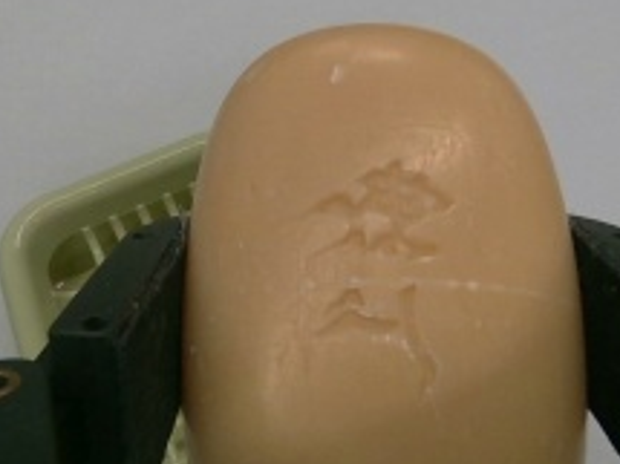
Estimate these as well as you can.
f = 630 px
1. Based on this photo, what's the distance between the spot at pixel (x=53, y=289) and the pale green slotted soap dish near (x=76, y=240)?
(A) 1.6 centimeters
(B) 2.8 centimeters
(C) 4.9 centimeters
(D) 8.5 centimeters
A
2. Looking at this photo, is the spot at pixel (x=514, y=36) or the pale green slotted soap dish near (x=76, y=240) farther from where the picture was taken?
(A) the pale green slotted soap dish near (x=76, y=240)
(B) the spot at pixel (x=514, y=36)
B
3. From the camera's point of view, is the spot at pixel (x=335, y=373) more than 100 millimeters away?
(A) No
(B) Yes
A
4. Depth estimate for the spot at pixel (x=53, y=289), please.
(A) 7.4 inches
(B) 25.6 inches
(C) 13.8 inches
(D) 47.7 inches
A
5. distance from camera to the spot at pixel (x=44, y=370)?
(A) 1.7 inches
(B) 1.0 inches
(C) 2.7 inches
C
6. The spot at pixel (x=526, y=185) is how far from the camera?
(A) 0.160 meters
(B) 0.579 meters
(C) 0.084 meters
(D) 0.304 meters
C
